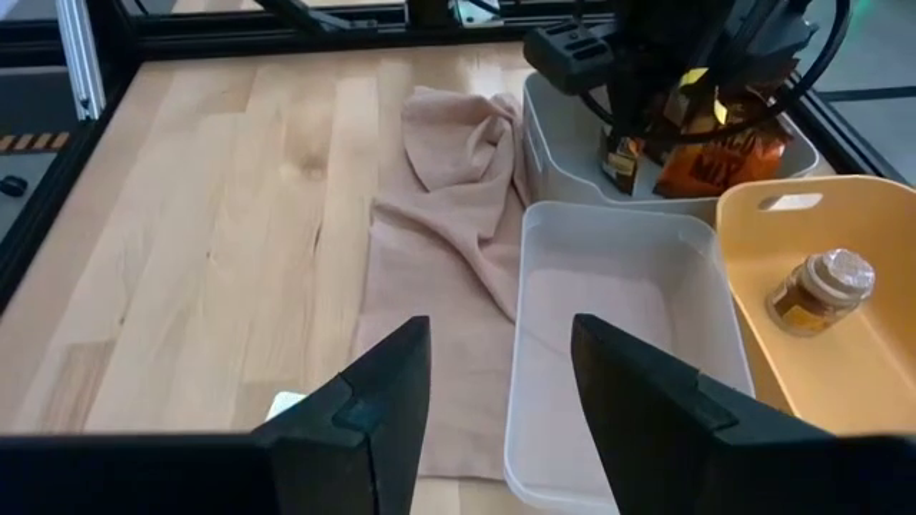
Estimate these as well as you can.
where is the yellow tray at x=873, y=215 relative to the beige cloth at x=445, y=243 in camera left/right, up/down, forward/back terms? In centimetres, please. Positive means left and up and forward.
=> -31, 2, -5
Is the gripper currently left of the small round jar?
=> Yes
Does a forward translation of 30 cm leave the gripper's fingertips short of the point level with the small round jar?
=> No
